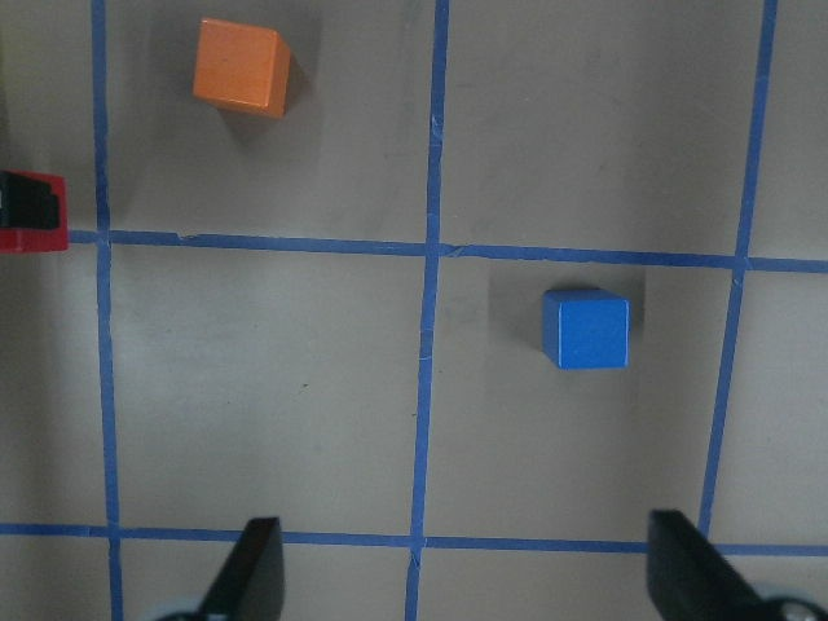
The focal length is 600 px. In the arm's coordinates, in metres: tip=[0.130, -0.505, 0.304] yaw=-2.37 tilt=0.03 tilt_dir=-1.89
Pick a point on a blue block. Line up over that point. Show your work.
Blue block: at (588, 320)
Spot straight below the gripper: (424, 346)
Error right in the picture ≈ 0.111 m
Error up in the picture ≈ 0.023 m
Picture right, in the arm's axes = (cos(yaw), sin(yaw)) = (cos(-2.37), sin(-2.37)) = (-0.717, -0.697)
Picture up, in the arm's axes = (-sin(yaw), cos(yaw)) = (0.697, -0.717)
Move = error right * picture right + error up * picture up = 0.111 * (-0.717, -0.697) + 0.023 * (0.697, -0.717) = (-0.064, -0.094) m
Target = tip + move = (0.130, -0.505) + (-0.064, -0.094) = (0.066, -0.599) m
Length of the move = sqrt((-0.064)^2 + (-0.094)^2) = 0.114 m
Already lined up (within 0.02 m)? 0.114 >= 0.02, so no
